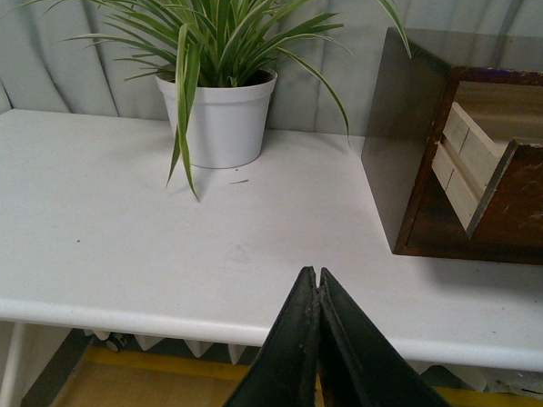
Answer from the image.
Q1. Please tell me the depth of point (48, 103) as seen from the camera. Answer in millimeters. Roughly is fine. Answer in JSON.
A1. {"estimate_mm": 717}

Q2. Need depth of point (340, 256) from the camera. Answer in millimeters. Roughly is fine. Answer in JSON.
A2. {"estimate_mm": 409}

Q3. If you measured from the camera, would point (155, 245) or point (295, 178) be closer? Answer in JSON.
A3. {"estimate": "point (155, 245)"}

